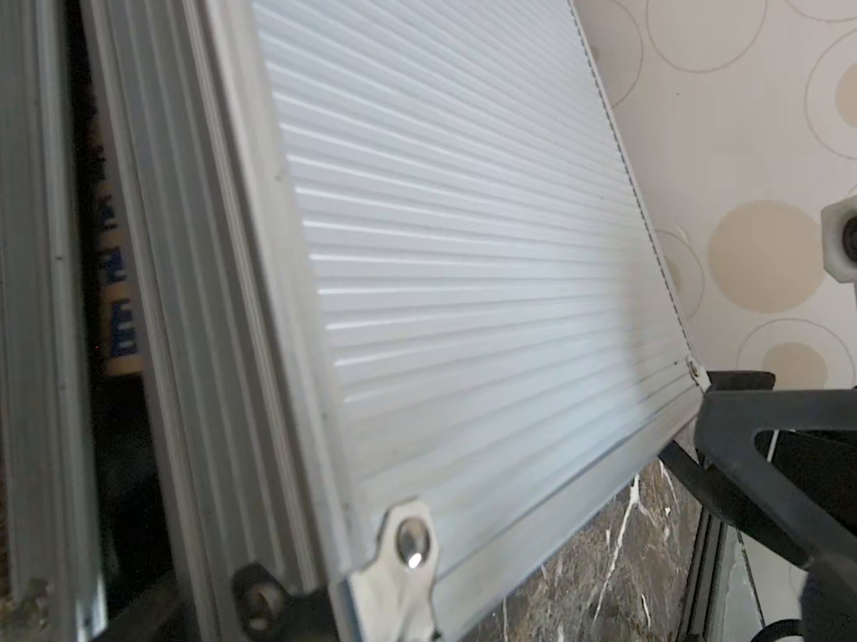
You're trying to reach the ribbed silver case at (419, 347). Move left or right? Left
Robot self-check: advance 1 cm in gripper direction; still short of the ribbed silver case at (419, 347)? Yes
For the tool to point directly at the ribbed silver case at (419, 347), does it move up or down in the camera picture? Up
